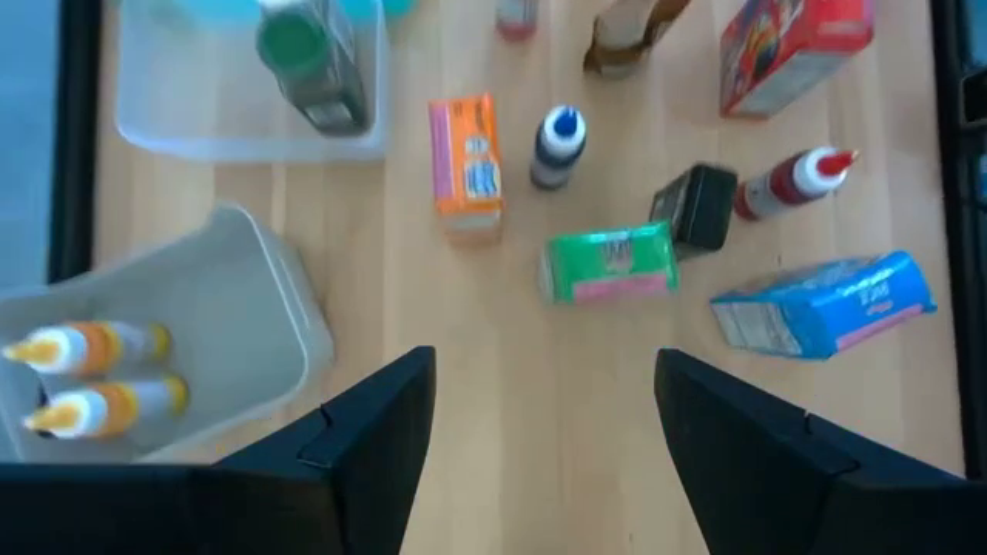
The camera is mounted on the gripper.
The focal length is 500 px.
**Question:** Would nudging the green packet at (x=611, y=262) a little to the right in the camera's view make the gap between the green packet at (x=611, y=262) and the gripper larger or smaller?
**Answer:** larger

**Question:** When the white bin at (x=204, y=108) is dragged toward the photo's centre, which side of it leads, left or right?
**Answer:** right

